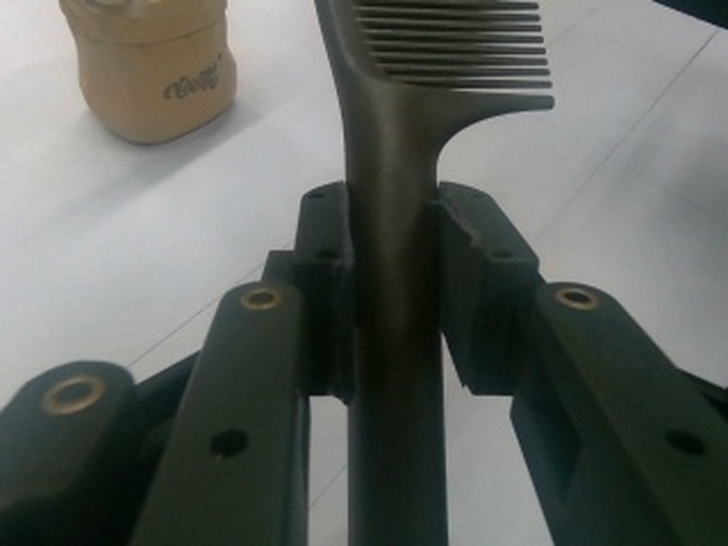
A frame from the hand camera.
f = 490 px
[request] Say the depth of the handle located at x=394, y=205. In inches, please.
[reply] 3.9 inches
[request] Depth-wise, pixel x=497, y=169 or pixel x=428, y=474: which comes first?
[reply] pixel x=428, y=474
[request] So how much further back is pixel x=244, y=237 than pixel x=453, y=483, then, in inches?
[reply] 2.2 inches
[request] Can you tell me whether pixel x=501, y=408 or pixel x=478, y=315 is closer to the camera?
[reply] pixel x=478, y=315
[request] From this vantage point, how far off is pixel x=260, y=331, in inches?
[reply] 2.8 inches
